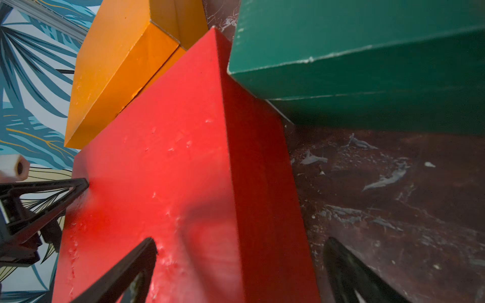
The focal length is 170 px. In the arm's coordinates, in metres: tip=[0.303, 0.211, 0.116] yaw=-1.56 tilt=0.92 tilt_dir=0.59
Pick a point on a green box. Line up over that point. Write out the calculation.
Green box: pixel (374, 64)
Where the gripper would land: (239, 246)
Offset right in the picture ≈ 0.072 m
Offset up in the picture ≈ 0.074 m
Picture right, in the arm's axes = (cos(yaw), sin(yaw)) = (cos(-1.56), sin(-1.56)) = (0.011, -1.000)
Picture up, in the arm's axes = (-sin(yaw), cos(yaw)) = (1.000, 0.011)
Move = offset right · picture right + offset up · picture up = 0.072 · (0.011, -1.000) + 0.074 · (1.000, 0.011) = (0.075, -0.071) m
New position = tip + move = (0.303, 0.211) + (0.075, -0.071) = (0.378, 0.140) m
Distance to move = √(0.075² + (-0.071)²) = 0.103 m
Already lined up (within 0.02 m)? 0.103 ≥ 0.02, so no
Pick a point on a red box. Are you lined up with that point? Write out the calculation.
Red box: pixel (186, 167)
Where the gripper would land: (239, 246)
Offset right in the picture ≈ -0.041 m
Offset up in the picture ≈ 0.043 m
Picture right, in the arm's axes = (cos(yaw), sin(yaw)) = (cos(-1.56), sin(-1.56)) = (0.011, -1.000)
Picture up, in the arm's axes = (-sin(yaw), cos(yaw)) = (1.000, 0.011)
Move = offset right · picture right + offset up · picture up = -0.041 · (0.011, -1.000) + 0.043 · (1.000, 0.011) = (0.043, 0.041) m
New position = tip + move = (0.303, 0.211) + (0.043, 0.041) = (0.346, 0.252) m
Distance to move = √(0.043² + 0.041²) = 0.059 m
Lined up (within 0.02 m)? 0.059 ≥ 0.02, so no
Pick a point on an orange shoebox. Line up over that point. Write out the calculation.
Orange shoebox: pixel (142, 34)
Where the gripper would land: (239, 246)
Offset right in the picture ≈ -0.125 m
Offset up in the picture ≈ 0.195 m
Picture right, in the arm's axes = (cos(yaw), sin(yaw)) = (cos(-1.56), sin(-1.56)) = (0.011, -1.000)
Picture up, in the arm's axes = (-sin(yaw), cos(yaw)) = (1.000, 0.011)
Move = offset right · picture right + offset up · picture up = -0.125 · (0.011, -1.000) + 0.195 · (1.000, 0.011) = (0.194, 0.127) m
New position = tip + move = (0.303, 0.211) + (0.194, 0.127) = (0.497, 0.338) m
Distance to move = √(0.194² + 0.127²) = 0.232 m
Already lined up (within 0.02 m)? 0.232 ≥ 0.02, so no
